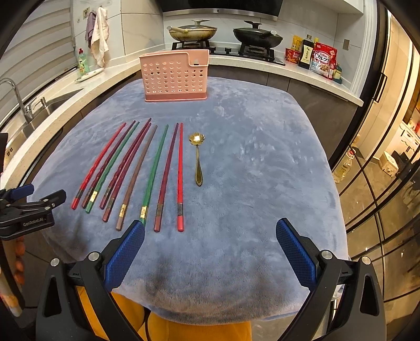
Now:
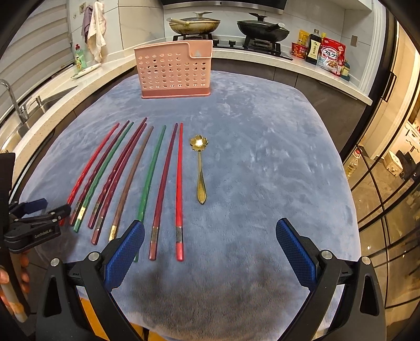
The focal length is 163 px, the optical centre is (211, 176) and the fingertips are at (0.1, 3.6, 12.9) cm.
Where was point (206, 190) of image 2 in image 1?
[202, 175]
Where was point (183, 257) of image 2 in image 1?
[183, 227]
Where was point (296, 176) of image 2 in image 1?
[281, 165]
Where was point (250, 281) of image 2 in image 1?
[240, 248]
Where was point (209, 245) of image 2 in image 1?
[205, 218]
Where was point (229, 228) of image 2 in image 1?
[221, 205]
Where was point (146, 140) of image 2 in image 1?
[151, 137]
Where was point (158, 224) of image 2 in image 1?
[162, 202]
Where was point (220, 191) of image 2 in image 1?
[214, 176]
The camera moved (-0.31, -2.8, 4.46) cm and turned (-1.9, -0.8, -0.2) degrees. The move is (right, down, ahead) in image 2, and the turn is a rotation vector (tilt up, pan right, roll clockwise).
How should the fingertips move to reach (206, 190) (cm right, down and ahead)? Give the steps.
In image 1: (202, 175)
Lens distortion: small
With the camera's turn undone = (202, 175) rotated by (1.9, 0.8, 0.2) degrees = (204, 170)
Parallax in y = 170 - 190 = -20 px
Pixels from centre = 170 - 176 = -6 px
Depth = (focal length · move down - pixels from centre · move ahead) / parallax = (163 · (-2.8) - (-6) · 4.46) / (-20) = (-456.4 - (-26.76)) / (-20) = -429.64 / (-20) = 21.5 cm
Right of the camera = (x - centre x) · depth / focal length = (206 - 211) · 21.5 / 163 = -0.7 cm
Down from the camera = (y - centre y) · depth / focal length = (190 - 176) · 21.5 / 163 = 1.8 cm
From the fingertips = (right, down, depth) - fingertips = (-0.7, 1.8, 21.5) - (0.1, 3.6, 12.9) = (-0.8, -1.8, 8.6) cm
Between the fingers? no
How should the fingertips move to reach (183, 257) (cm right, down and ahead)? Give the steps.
In image 1: (183, 227)
Lens distortion: too large to triangulate
Estimated depth ≈ 16.1 cm
Right of the camera ≈ -3.0 cm
Down from the camera ≈ 8.9 cm
From the fingertips = (right, down, depth) - fingertips = (-3.0, 8.9, 16.1) - (0.1, 3.6, 12.9) = (-3.1, 5.3, 3.2) cm
Between the fingers? no
